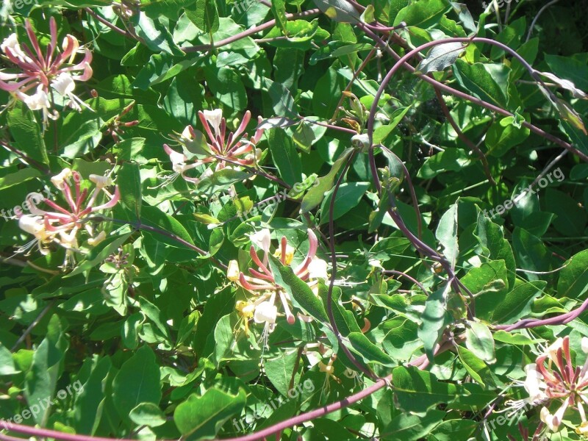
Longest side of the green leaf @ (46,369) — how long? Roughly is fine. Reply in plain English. Based on the photo, the length of the green leaf @ (46,369) is estimated at 6 cm.
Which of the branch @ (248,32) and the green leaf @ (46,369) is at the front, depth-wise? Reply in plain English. Between the branch @ (248,32) and the green leaf @ (46,369), the lens is nearest to the green leaf.
